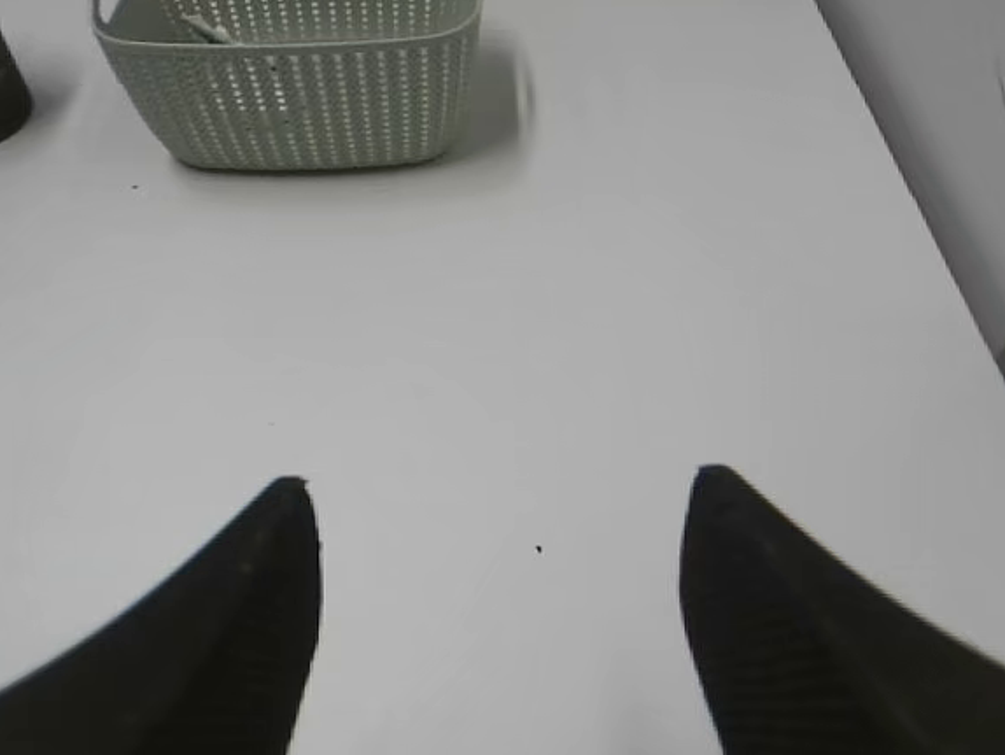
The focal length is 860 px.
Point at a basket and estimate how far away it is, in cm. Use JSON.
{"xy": [300, 69], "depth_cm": 43.5}
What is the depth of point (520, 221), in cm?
47.9
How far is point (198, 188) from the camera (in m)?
0.496
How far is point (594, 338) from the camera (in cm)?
42.7
